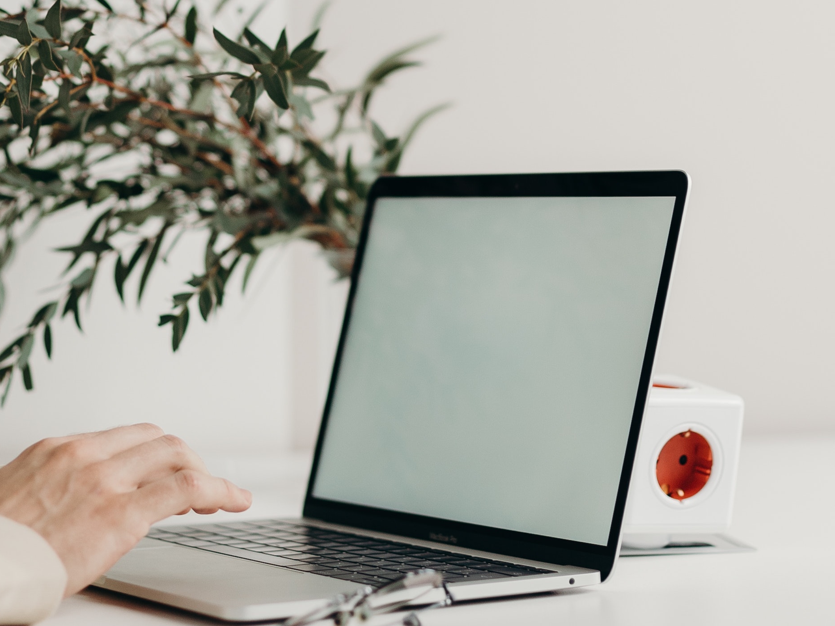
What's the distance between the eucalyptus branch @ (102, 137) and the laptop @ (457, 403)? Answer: about 0.35 metres
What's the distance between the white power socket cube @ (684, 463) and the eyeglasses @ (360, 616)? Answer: about 0.26 metres
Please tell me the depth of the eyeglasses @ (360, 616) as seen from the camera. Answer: about 1.04 metres
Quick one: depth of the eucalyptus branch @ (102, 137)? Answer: about 1.49 metres
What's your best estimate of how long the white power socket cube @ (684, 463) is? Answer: about 0.09 metres
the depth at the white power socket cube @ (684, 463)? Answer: about 1.24 metres
